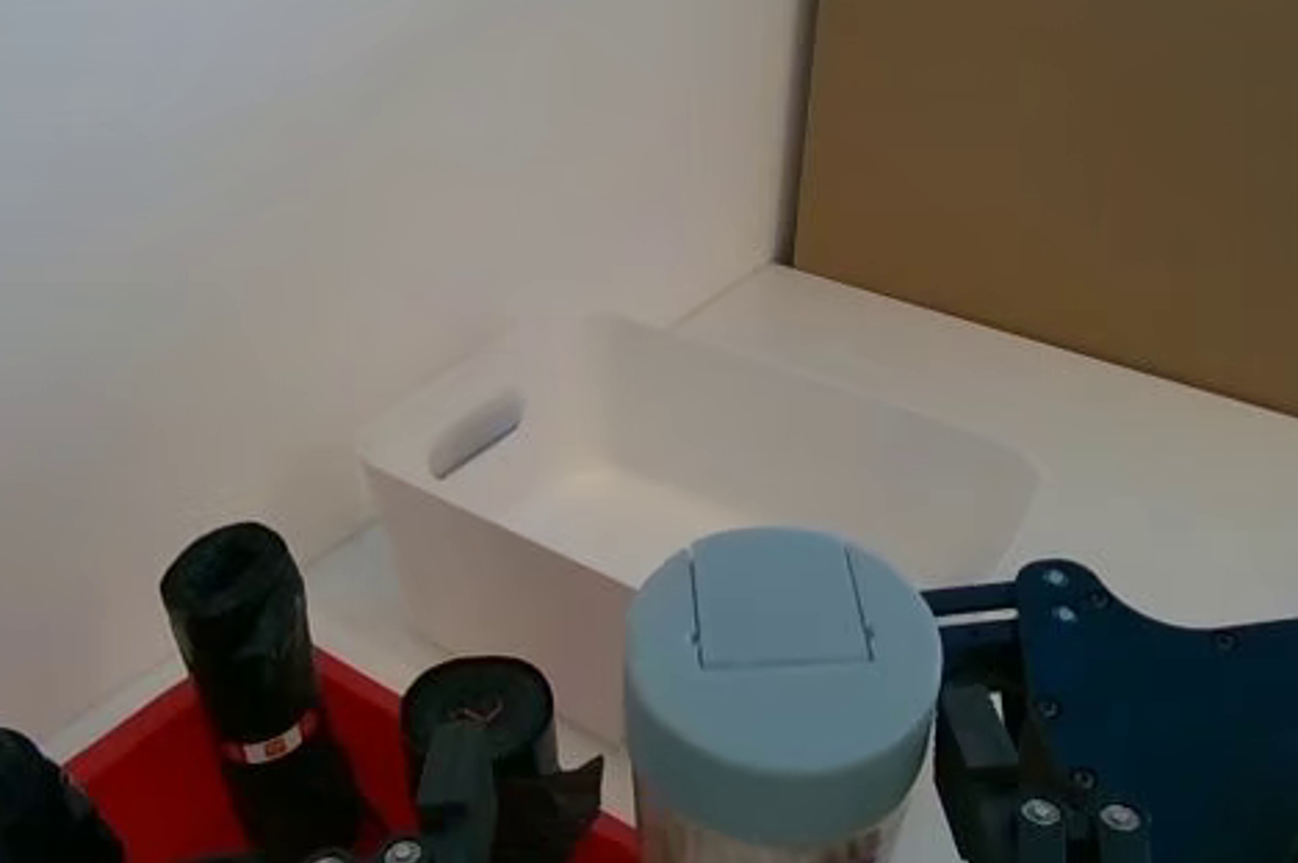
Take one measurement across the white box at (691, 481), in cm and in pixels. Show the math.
True size ≈ 26.3 cm
Opposite edges: (411, 605), (875, 401)
Apparent size = √((875 − 411)² + (605 − 401)²) = 507 px
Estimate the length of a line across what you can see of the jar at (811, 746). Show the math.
True size ≈ 4.3 cm
Opposite edges: (629, 746), (925, 746)
Apparent size = 925 − 629 = 296 px
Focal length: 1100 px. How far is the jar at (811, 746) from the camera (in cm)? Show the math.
Depth = focal length × true size ÷ apparent size = 1100 × 4.3 ÷ 296 = 16.0 cm
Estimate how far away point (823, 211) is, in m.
0.938
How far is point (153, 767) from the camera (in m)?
0.432
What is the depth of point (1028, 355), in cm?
85.3
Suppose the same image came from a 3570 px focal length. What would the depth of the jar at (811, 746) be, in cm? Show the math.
Depth = focal length × true size ÷ apparent size = 3570 × 4.3 ÷ 296 = 51.9 cm
